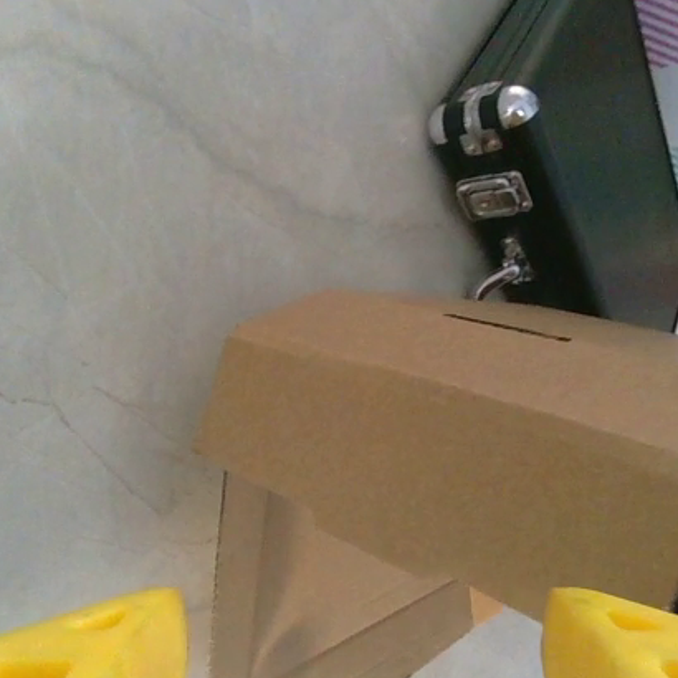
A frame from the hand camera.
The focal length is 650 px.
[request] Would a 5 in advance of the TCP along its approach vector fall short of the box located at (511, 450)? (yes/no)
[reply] No
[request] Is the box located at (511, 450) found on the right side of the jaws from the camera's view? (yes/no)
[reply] Yes
